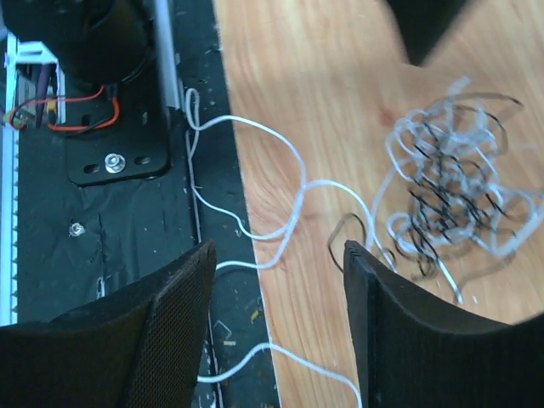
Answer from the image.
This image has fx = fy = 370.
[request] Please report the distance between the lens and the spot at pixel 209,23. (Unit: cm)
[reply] 30.9cm.
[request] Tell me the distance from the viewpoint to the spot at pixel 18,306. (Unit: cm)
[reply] 24.4cm.
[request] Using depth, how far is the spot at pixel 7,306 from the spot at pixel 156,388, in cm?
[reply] 21.5cm.
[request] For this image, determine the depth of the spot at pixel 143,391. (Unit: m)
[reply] 0.079m.
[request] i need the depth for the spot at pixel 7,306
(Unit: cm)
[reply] 24.5cm.
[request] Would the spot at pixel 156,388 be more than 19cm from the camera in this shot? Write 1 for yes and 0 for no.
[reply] 0
